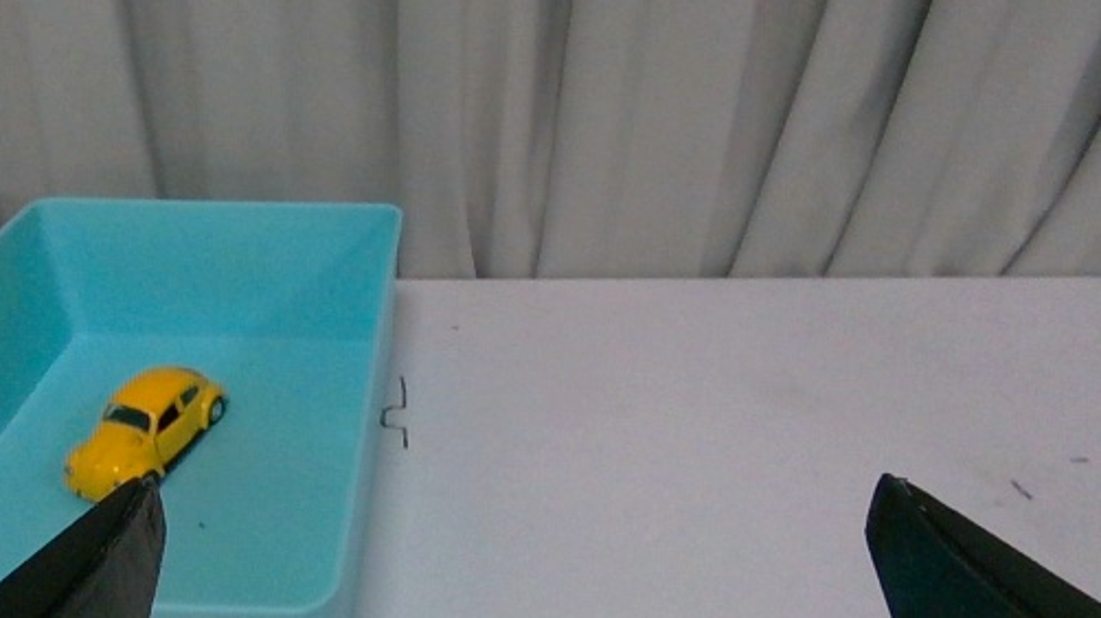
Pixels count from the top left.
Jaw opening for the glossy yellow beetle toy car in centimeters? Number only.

4.6

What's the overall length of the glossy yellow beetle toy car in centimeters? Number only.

8.7

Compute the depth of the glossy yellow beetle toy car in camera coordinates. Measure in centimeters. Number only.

45.7

